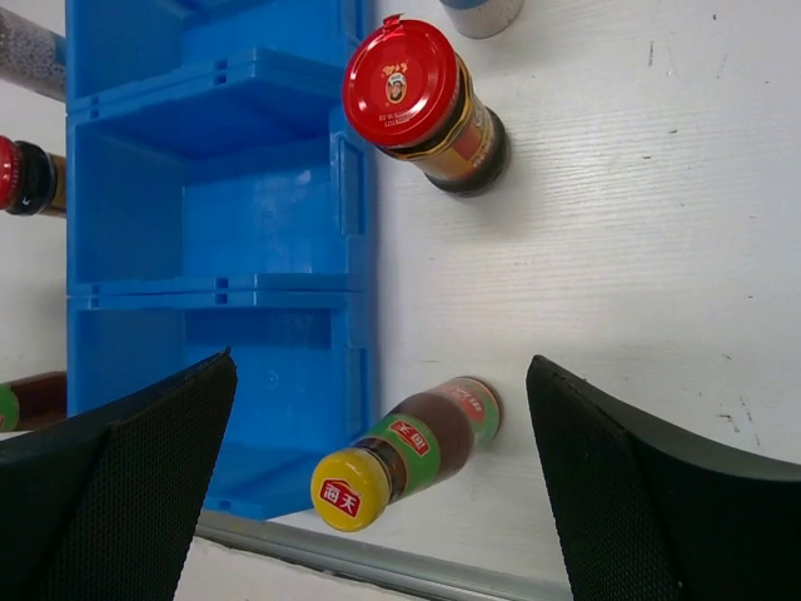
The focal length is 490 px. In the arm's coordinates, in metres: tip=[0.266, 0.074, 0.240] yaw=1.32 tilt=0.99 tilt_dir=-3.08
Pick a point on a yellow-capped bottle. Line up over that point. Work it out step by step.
Yellow-capped bottle: at (407, 452)
Where the gripper would land: (526, 339)
Gap right in the image ≈ -0.025 m
Gap up in the image ≈ -0.049 m
Image right, in the arm's axes = (cos(yaw), sin(yaw)) = (cos(1.32), sin(1.32)) = (0.248, 0.969)
Image up, in the arm's axes = (-sin(yaw), cos(yaw)) = (-0.969, 0.248)
Move = gap right · image right + gap up · image up = -0.025 · (0.248, 0.969) + (-0.049) · (-0.969, 0.248) = (0.041, -0.036) m
Target = tip + move = (0.266, 0.074) + (0.041, -0.036) = (0.307, 0.038) m
Length of the move = √(0.041² + (-0.036)²) = 0.055 m
Lined up already (within 0.02 m)? 0.055 ≥ 0.02, so no
